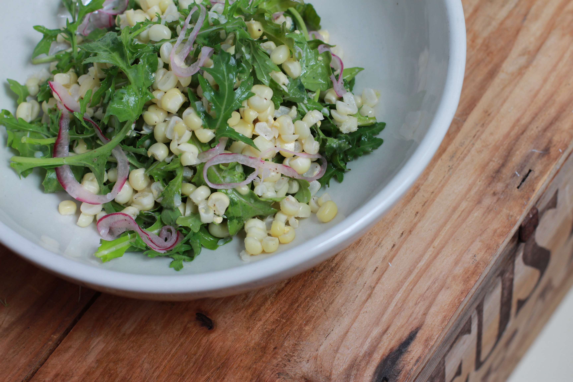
The camera depth at the arugula leaf located at <79, 159> is 0.257 m.
The camera depth at the red onion sliver located at <260, 166> is 0.252 m.
The camera depth at the sliced red onion ring located at <65, 152> is 0.265 m.
The camera depth at the spot at <339, 7> is 0.312 m.
